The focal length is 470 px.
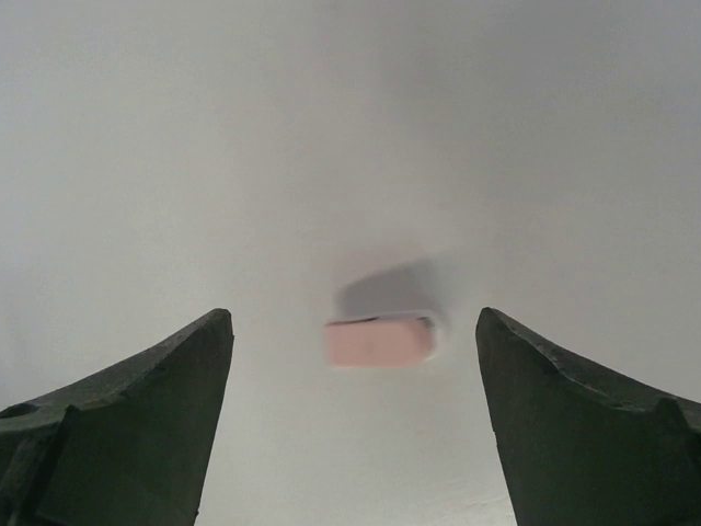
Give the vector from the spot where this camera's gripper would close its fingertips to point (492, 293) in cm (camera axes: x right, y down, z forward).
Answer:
(7.1, -0.2, 8.9)

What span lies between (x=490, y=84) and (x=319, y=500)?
10.03 inches

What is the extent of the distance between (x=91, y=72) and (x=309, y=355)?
291 mm

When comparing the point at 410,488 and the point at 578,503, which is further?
the point at 410,488

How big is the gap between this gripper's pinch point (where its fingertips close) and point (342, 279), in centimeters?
12.7

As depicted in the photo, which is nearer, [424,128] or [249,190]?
[424,128]

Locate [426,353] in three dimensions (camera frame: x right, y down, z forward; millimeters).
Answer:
(38, 45, 237)

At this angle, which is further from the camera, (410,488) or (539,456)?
(410,488)

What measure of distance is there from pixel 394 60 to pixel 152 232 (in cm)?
20.9

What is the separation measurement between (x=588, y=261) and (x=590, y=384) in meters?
0.150

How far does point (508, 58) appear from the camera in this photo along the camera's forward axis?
9.24 inches

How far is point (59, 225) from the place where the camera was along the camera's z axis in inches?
15.54

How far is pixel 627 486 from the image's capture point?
6.7 cm

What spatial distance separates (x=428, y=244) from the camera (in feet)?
0.830

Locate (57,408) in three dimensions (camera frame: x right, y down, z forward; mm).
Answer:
(-47, 23, 75)

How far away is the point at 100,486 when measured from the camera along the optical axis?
0.072 metres

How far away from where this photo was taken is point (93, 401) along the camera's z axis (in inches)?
3.10

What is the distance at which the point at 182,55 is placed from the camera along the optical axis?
13.17 inches

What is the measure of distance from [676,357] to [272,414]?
222 millimetres

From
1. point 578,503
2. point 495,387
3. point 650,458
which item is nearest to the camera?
point 650,458

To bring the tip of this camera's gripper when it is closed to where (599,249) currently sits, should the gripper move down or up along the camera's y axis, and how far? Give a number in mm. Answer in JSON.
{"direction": "up", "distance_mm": 24}

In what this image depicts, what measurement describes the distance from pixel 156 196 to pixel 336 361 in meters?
0.193

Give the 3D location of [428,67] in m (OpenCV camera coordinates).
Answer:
(0.042, -0.106, 0.254)

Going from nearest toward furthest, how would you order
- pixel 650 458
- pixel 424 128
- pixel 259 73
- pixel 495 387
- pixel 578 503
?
1. pixel 650 458
2. pixel 578 503
3. pixel 495 387
4. pixel 424 128
5. pixel 259 73

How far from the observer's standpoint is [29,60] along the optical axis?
41.6cm

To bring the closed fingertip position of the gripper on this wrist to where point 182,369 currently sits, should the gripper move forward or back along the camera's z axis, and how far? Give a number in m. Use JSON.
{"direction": "back", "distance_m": 0.044}

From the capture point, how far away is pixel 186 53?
1.090ft
